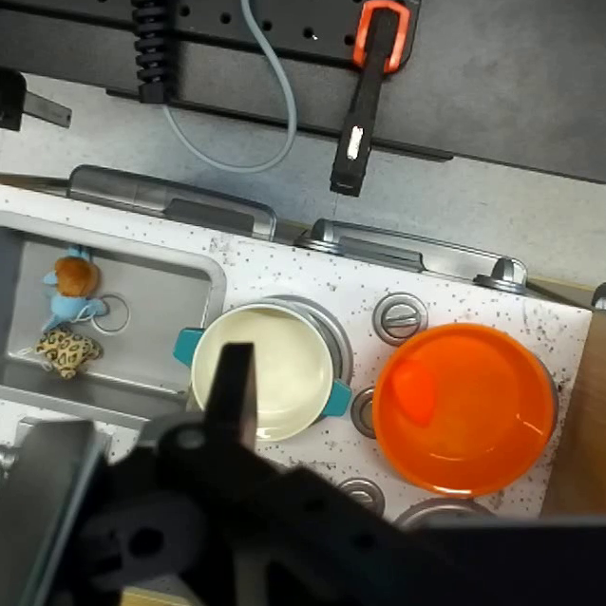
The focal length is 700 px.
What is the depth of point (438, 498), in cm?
70.4
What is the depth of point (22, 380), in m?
0.734
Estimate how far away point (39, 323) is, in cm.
75.9
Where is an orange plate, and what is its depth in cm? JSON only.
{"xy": [463, 396], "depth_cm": 67.1}
